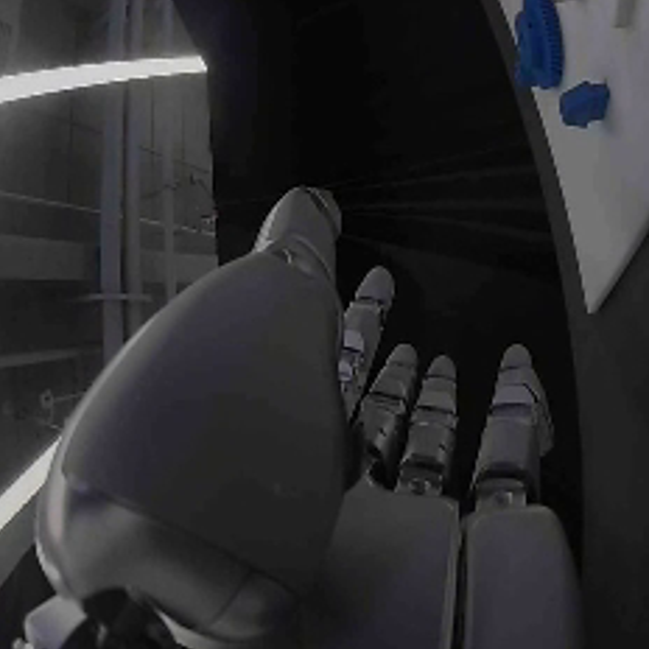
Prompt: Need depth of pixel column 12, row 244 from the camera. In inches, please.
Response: about 61.8 in

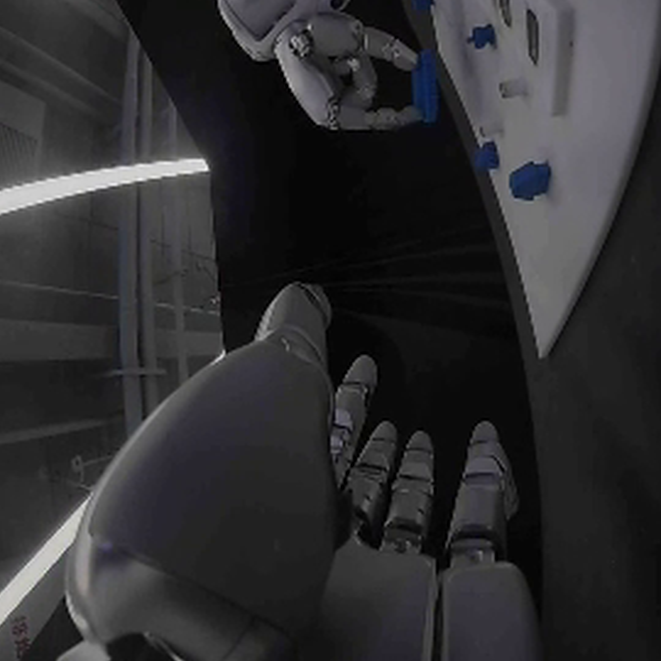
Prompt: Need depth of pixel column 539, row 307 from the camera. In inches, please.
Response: about 8.7 in

